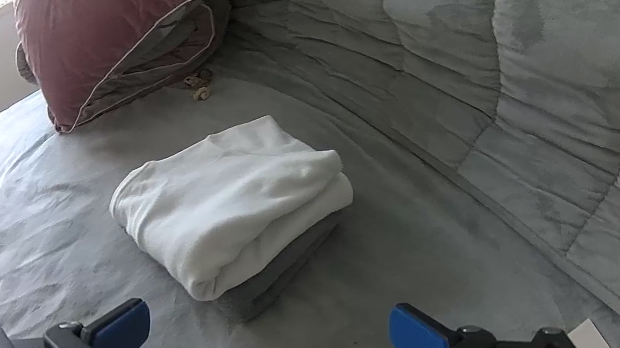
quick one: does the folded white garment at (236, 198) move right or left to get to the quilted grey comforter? right
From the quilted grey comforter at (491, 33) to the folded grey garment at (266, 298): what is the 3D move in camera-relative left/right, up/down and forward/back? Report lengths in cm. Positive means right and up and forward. [-18.9, -22.2, +5.9]
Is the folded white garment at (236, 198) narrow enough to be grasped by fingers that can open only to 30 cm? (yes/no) Yes
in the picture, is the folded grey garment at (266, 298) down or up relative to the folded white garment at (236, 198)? down
